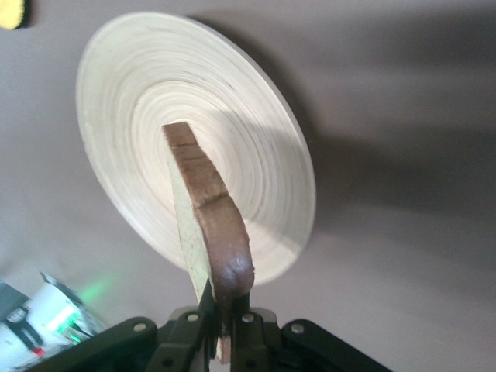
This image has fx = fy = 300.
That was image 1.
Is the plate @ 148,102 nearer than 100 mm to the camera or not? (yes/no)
No
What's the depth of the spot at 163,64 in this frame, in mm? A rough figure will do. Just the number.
283
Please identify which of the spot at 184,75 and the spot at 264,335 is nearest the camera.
spot at 264,335
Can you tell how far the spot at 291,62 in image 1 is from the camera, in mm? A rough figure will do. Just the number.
248
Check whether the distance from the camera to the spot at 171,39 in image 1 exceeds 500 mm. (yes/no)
No
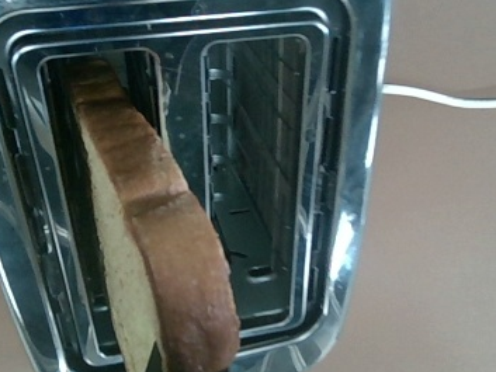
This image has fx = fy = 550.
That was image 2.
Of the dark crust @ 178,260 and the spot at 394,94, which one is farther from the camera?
spot at 394,94
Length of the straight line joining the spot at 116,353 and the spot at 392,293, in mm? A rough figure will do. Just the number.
377
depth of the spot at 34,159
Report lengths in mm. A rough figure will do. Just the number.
183
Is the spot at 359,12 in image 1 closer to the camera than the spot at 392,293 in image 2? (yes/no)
Yes
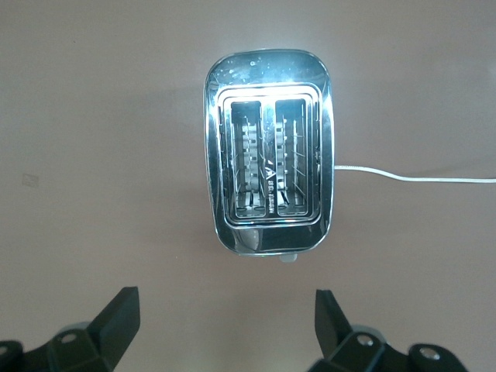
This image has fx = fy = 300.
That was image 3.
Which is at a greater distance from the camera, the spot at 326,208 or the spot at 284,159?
spot at 284,159
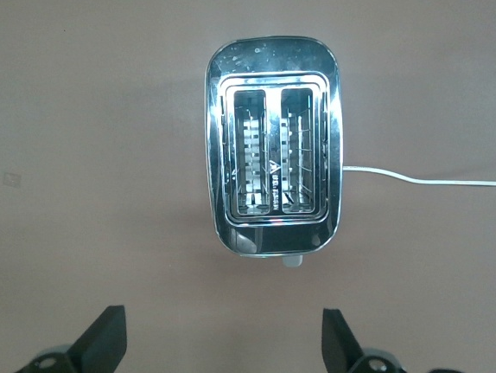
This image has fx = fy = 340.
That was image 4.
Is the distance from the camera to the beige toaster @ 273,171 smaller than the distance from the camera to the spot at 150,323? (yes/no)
Yes
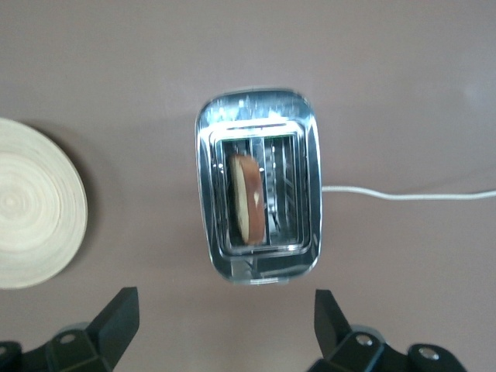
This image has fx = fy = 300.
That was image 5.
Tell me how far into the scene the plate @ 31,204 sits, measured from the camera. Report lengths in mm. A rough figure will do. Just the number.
550
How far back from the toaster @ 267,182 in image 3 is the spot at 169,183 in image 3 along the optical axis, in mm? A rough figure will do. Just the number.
180
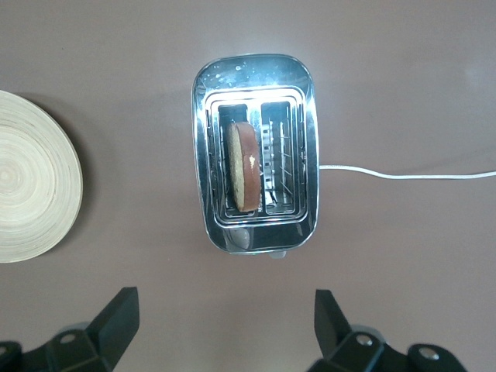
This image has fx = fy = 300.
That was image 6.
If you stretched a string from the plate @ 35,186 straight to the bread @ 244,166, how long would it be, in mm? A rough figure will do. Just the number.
447
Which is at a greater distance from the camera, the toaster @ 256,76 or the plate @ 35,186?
plate
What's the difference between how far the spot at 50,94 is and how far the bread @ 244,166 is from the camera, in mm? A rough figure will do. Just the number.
211
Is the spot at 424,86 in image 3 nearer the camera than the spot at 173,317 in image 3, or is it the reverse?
spot at 424,86 in image 3
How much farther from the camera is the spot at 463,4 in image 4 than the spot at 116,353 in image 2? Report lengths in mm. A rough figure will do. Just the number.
289
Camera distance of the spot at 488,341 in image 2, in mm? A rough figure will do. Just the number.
650
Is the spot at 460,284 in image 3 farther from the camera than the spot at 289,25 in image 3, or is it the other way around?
spot at 460,284 in image 3
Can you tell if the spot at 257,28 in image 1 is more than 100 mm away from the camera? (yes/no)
Yes
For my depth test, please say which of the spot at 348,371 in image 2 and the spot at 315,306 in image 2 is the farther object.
spot at 348,371 in image 2
